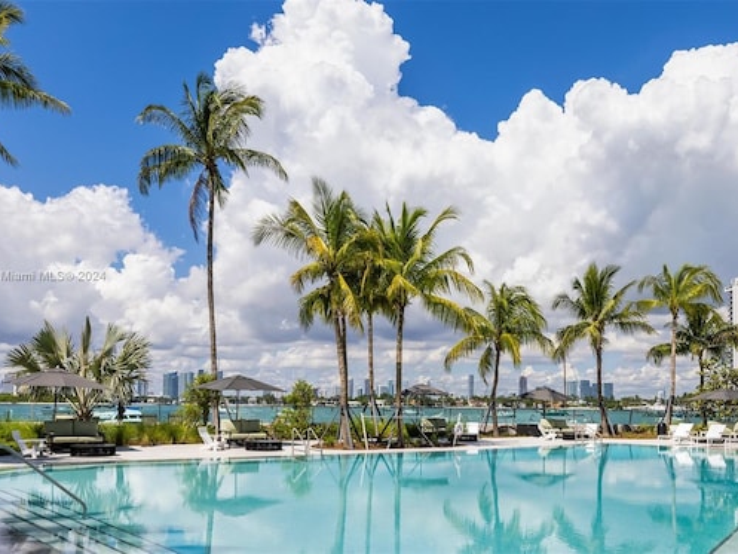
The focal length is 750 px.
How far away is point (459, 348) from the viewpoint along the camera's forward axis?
27.1 metres

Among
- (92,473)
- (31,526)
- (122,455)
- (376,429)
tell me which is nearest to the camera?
(31,526)

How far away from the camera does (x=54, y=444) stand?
1889 centimetres

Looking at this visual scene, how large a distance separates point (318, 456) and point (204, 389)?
4665mm

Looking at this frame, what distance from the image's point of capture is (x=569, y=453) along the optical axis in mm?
23299

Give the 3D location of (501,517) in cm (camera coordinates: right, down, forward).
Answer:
(210, 382, 1189)

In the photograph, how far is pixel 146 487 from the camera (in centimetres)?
1387

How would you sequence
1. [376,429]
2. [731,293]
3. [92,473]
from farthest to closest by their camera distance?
[731,293] → [376,429] → [92,473]

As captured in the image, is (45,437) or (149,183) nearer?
(45,437)

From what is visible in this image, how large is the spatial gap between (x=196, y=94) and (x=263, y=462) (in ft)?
40.6

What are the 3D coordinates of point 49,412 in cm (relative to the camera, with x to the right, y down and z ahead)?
(-1103, 467, 2634)

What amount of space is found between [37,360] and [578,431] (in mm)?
19464

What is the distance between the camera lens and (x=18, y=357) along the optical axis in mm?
23761

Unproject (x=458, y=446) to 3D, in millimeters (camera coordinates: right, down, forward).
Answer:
(2878, 5460, 24209)

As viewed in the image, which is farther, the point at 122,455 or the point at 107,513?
the point at 122,455

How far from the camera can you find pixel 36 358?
2420cm

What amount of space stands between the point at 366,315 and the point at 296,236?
3167mm

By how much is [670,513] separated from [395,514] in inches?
181

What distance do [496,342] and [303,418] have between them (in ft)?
29.4

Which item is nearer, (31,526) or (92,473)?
(31,526)

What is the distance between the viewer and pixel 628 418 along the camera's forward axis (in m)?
35.0

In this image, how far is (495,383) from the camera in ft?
94.5

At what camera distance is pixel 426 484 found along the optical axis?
15566 millimetres
